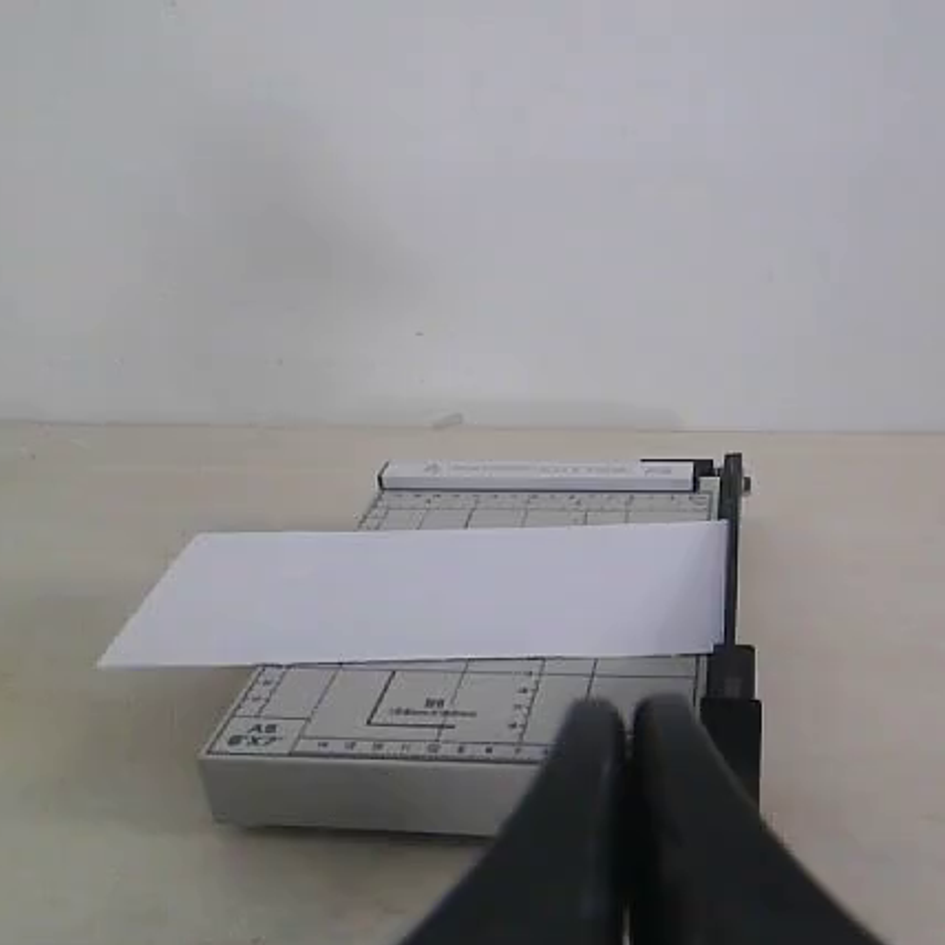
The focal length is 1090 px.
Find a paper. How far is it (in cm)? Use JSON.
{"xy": [535, 590], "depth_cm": 47.0}
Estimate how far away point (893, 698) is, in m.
0.452
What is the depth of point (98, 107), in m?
0.650
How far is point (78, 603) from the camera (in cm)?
55.1
